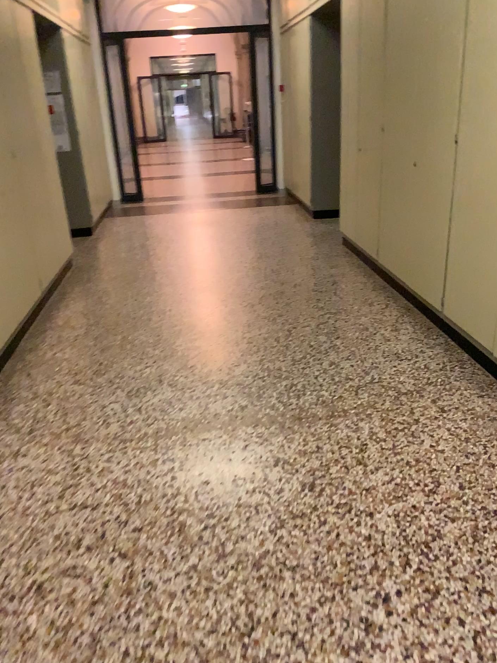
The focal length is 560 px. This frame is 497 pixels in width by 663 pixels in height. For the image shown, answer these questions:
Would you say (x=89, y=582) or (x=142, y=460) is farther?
(x=142, y=460)

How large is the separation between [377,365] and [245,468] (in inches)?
45.1

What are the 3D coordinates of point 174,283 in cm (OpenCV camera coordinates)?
(-61, -39, 464)

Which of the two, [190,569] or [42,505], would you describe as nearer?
[190,569]

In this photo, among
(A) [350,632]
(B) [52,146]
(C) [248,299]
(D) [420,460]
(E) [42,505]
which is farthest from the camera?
(B) [52,146]

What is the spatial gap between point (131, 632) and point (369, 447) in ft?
4.04

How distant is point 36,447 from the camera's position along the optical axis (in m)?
2.55

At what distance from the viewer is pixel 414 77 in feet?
11.5

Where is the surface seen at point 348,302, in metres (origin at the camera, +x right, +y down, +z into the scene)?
(0.73, -0.21, 4.08)

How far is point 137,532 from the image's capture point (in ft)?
6.62

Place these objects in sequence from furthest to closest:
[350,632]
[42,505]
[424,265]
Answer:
[424,265] > [42,505] > [350,632]

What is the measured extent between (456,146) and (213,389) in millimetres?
1856

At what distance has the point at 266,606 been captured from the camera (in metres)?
1.71

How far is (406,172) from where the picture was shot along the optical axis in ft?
12.4

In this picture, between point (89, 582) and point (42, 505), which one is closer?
point (89, 582)

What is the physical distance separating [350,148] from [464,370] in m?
2.43

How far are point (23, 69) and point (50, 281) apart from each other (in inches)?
58.9

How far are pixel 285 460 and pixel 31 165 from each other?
284 centimetres

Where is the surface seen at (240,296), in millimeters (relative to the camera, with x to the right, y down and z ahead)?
(-63, -264, 4290)

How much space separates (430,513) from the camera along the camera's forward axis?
202cm

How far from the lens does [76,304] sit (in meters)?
4.28

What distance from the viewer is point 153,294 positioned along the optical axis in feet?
14.6

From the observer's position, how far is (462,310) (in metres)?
3.15
